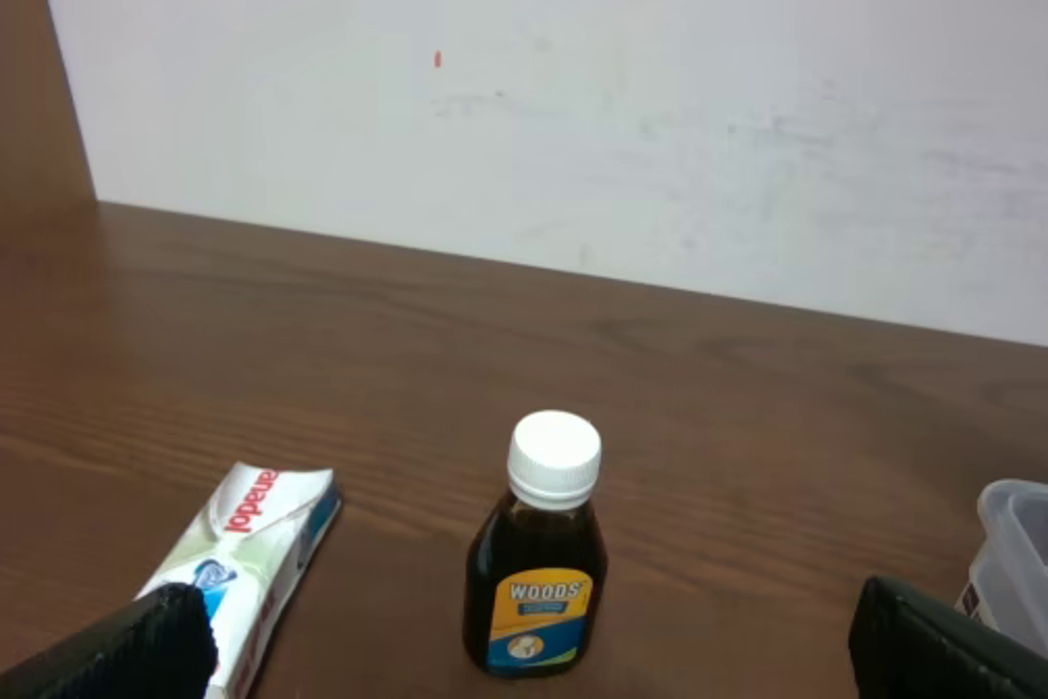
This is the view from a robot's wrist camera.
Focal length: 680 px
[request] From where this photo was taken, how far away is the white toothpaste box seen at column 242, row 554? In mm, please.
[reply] It's roughly 269 mm from the lens.
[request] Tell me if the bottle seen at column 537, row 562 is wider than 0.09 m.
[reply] nope
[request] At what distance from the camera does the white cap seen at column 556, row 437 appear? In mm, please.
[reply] I'd say 221 mm.
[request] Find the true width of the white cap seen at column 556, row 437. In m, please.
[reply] Looks like 0.029 m.
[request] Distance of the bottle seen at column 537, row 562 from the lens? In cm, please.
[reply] 23.2 cm from the camera.
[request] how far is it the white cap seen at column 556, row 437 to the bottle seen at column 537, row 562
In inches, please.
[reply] It's about 1.8 in.
